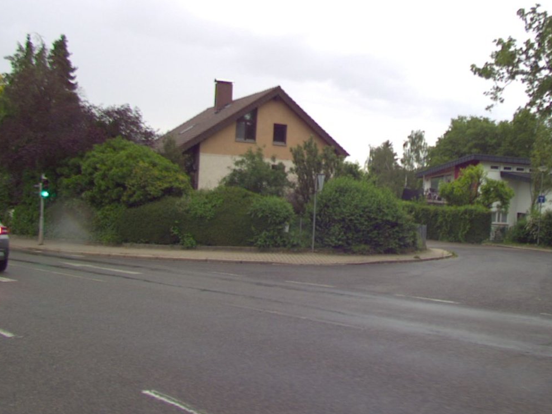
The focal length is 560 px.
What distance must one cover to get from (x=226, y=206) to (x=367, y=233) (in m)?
5.55

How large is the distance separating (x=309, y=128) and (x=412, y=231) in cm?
1412

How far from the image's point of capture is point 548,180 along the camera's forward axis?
118ft

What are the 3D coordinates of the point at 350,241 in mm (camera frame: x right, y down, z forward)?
(2888, 1297, 21285)

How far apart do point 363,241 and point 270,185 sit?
4.94 m

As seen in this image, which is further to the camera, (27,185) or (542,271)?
(27,185)

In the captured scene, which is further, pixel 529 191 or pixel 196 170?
pixel 529 191

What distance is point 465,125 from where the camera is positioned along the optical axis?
67.6 metres

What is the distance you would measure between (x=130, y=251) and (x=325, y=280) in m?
11.2

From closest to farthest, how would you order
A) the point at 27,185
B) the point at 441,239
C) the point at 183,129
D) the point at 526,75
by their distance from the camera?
1. the point at 526,75
2. the point at 27,185
3. the point at 441,239
4. the point at 183,129

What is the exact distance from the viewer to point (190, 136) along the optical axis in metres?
37.1

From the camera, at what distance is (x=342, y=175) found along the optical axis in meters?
25.6

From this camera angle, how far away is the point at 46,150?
2788 centimetres

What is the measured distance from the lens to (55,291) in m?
11.0

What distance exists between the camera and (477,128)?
61.4 metres

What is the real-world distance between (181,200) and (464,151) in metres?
45.1

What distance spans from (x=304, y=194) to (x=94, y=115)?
12381mm

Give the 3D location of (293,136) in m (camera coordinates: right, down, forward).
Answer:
(1.20, -4.43, 36.18)

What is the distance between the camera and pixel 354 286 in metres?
12.2

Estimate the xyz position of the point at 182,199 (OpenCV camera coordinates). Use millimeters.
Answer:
(-3873, -320, 24040)

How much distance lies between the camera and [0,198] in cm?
3408

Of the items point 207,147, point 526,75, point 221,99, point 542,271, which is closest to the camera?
point 526,75

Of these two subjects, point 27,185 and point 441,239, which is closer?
point 27,185
